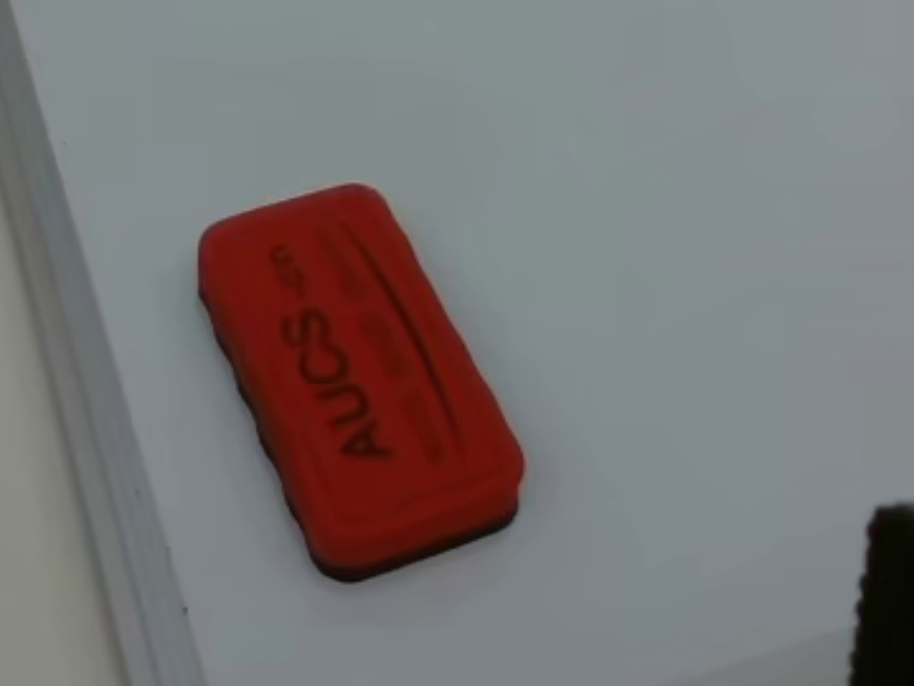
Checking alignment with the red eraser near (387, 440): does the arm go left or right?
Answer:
Right
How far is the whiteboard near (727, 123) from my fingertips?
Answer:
About 39.0cm
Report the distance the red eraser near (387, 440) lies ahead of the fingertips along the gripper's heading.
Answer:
About 22.4cm
